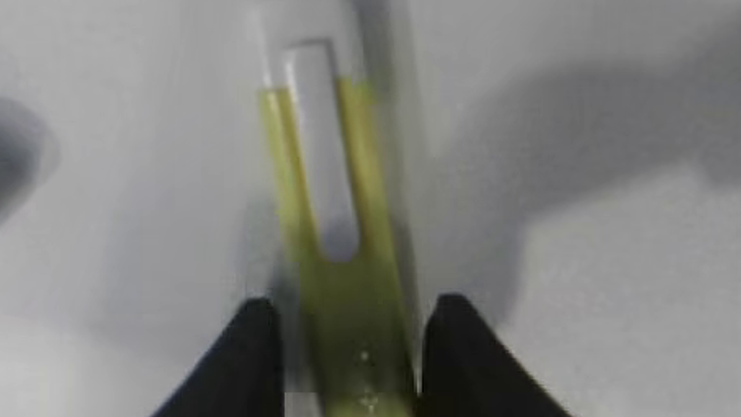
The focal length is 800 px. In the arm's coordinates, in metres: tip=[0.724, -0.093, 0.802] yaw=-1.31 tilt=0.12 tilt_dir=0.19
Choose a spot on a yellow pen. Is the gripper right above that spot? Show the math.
Yellow pen: pixel (347, 331)
Where the gripper would land: (346, 321)
Error right in the image ≈ 0.000 m
Error up in the image ≈ 0.001 m
Image right, in the arm's axes = (cos(yaw), sin(yaw)) = (cos(-1.31), sin(-1.31)) = (0.258, -0.966)
Image up, in the arm's axes = (-sin(yaw), cos(yaw)) = (0.966, 0.258)
Move = error right * image right + error up * image up = 0.000 * (0.258, -0.966) + 0.001 * (0.966, 0.258) = (0.001, 0.000) m
Goal = tip + move = (0.724, -0.093) + (0.001, 0.000) = (0.725, -0.093) m
Length of the move = sqrt(0.001^2 + 0.000^2) = 0.001 m
Lined up (within 0.02 m)? 0.001 < 0.02, so yes
